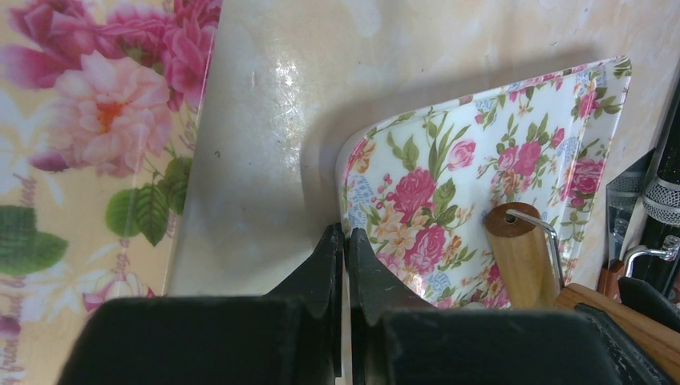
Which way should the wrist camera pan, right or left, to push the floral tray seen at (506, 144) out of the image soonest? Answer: left
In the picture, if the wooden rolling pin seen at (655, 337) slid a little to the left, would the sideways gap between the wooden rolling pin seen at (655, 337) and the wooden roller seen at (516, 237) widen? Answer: no
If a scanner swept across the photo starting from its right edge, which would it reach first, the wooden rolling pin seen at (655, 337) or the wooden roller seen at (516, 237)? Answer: the wooden rolling pin
